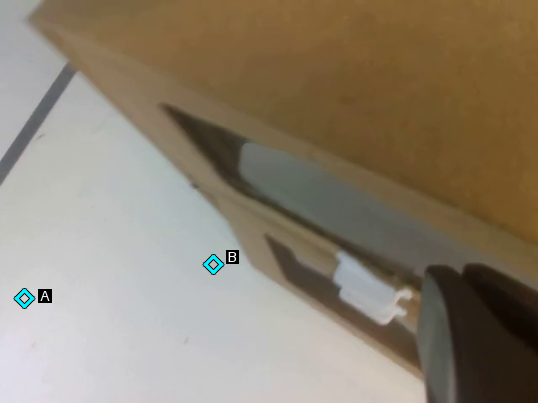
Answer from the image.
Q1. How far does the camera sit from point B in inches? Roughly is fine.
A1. Around 19 inches.

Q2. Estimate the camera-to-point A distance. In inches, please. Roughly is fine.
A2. Around 22 inches.

